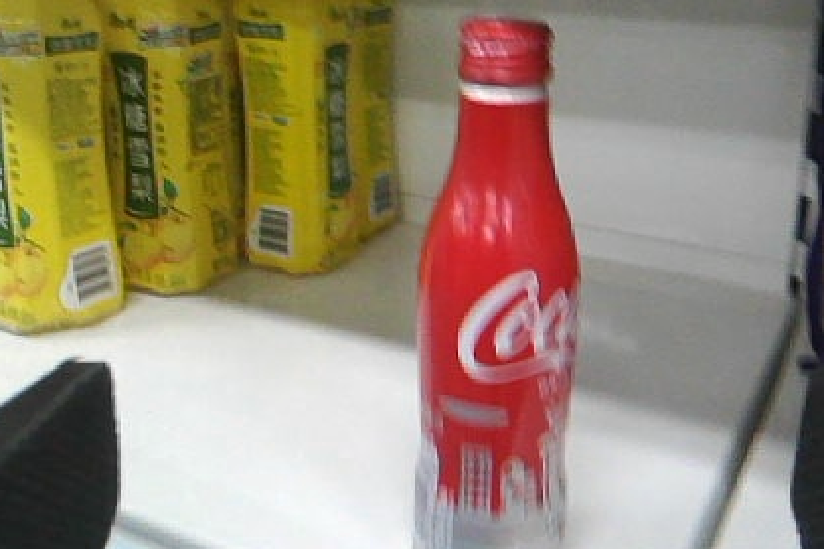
Input: Are my finger tips less than 10 cm off from the coke at (496, 301)? (yes/no)
Output: no
